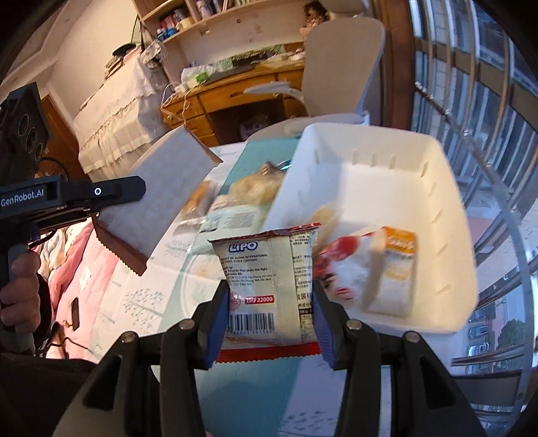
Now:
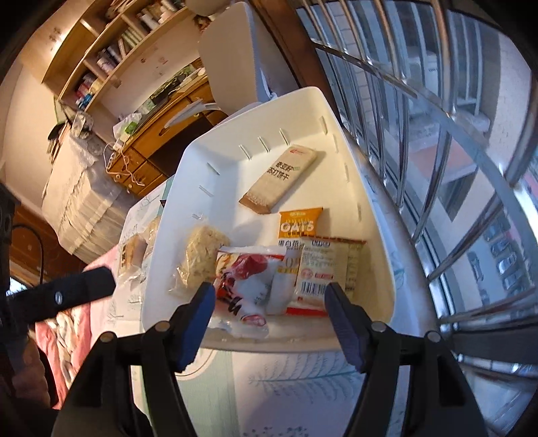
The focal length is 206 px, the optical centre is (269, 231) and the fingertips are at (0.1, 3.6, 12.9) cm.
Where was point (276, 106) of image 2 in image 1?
[400, 136]
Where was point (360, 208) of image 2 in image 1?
[446, 247]
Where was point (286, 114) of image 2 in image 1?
[403, 146]
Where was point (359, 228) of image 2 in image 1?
[437, 259]
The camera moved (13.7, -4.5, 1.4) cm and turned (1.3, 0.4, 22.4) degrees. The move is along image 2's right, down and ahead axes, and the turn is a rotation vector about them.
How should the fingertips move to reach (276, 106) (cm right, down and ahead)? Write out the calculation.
Match in image 1: (400, 136)
Lens distortion: too large to triangulate
Depth by eye ≈ 27.2 cm
Right of the camera ≈ 1.1 cm
Down from the camera ≈ -19.1 cm
From the fingertips = (right, down, depth) - fingertips = (1.1, -19.1, 27.2) - (0.1, 3.6, 12.9) = (1.0, -22.7, 14.3) cm
Between the fingers? no
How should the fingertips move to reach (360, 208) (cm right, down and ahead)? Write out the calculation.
Match in image 1: (446, 247)
Lens distortion: too large to triangulate
Depth by eye ≈ 19.6 cm
Right of the camera ≈ 9.3 cm
Down from the camera ≈ -2.4 cm
From the fingertips = (right, down, depth) - fingertips = (9.3, -2.4, 19.6) - (0.1, 3.6, 12.9) = (9.2, -6.0, 6.7) cm
Between the fingers? no
